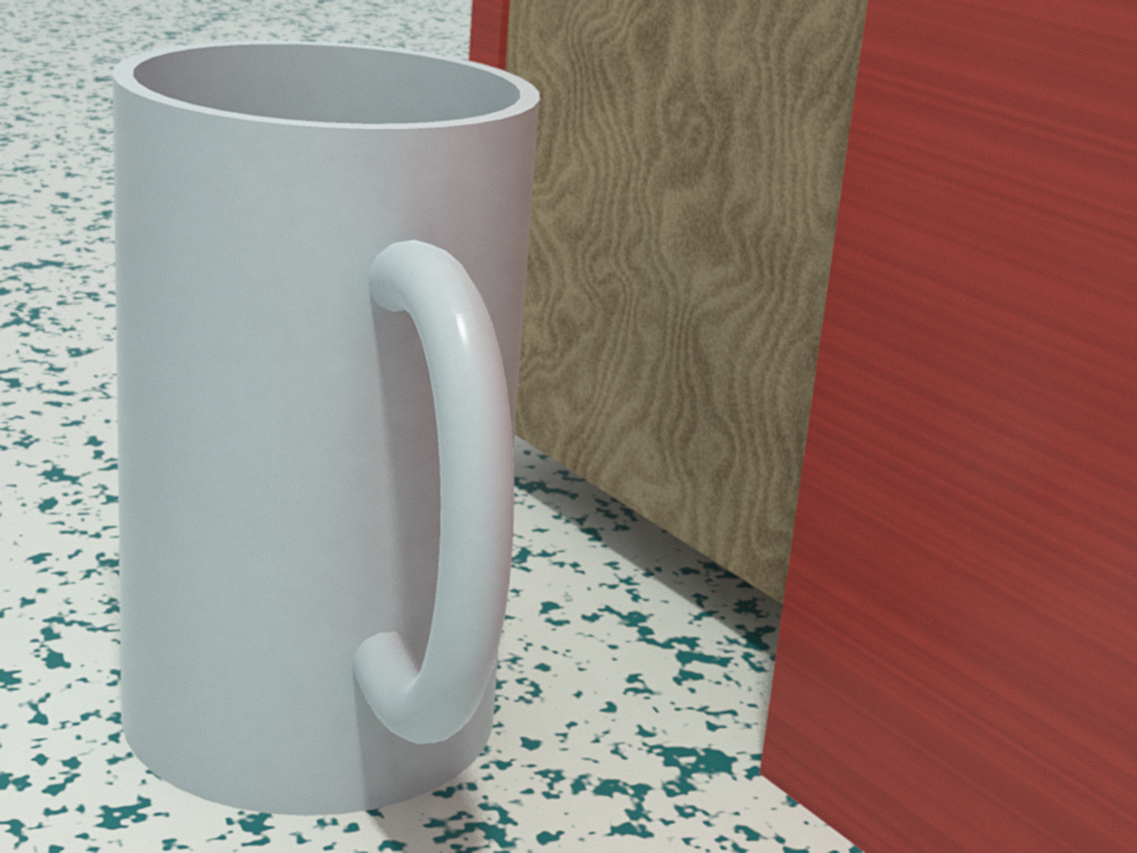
### Compare the depth of the spot at x=366, y=6 and the spot at x=289, y=208. Which is farther?
the spot at x=366, y=6

### Please give distance of the spot at x=727, y=778 from the spot at x=324, y=824.
71 millimeters

### How much is the distance from the mug at x=315, y=413 to the spot at x=1121, y=519?
115 millimeters

### If you measured from the camera, would the mug at x=315, y=413 or the spot at x=727, y=778 be closer?
the mug at x=315, y=413

### Which one is less deep in the scene, the spot at x=1130, y=305 or the spot at x=324, y=824?
the spot at x=1130, y=305

### Which is closest to the camera between the spot at x=1121, y=519 and the spot at x=838, y=162?
the spot at x=1121, y=519

### What's the straight distance from the spot at x=289, y=208 over to the spot at x=366, y=6?
832 millimeters

### How far would I have to move to get from the spot at x=1130, y=305 to the spot at x=838, y=162 in a straight line?
86 millimeters

